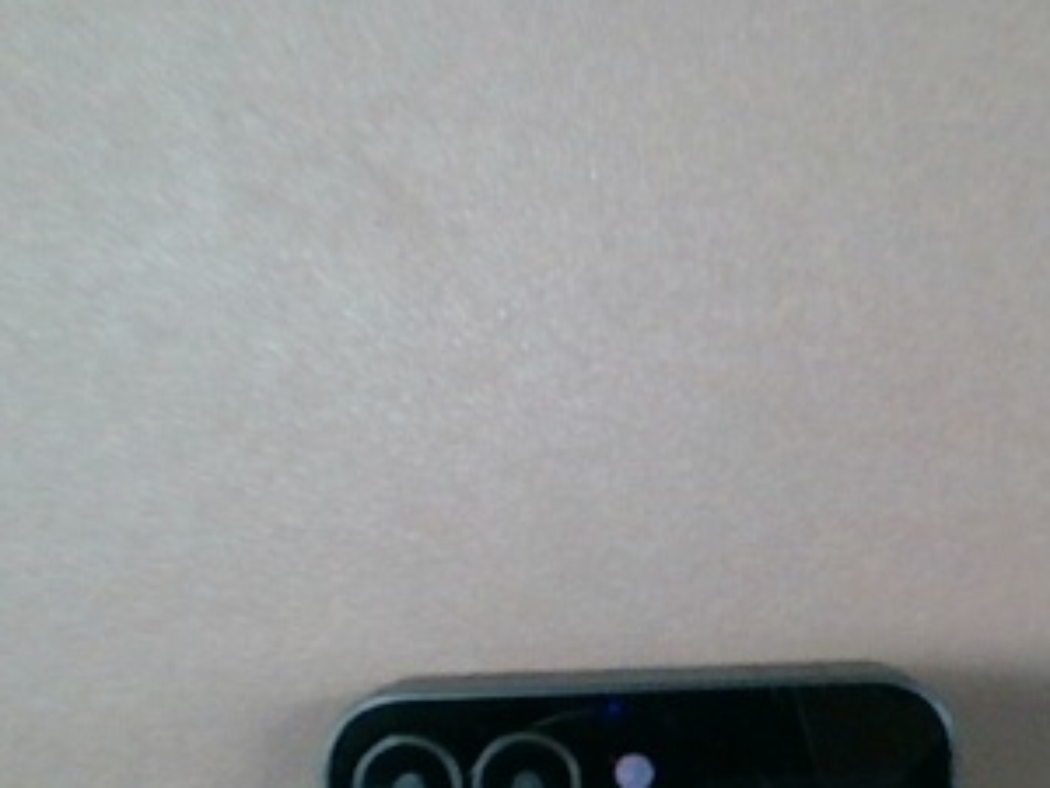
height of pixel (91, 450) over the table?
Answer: 0.0 centimeters.
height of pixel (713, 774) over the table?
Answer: 1.5 centimeters.
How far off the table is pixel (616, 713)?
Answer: 1.5 centimeters.
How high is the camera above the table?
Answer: 16.5 centimeters.
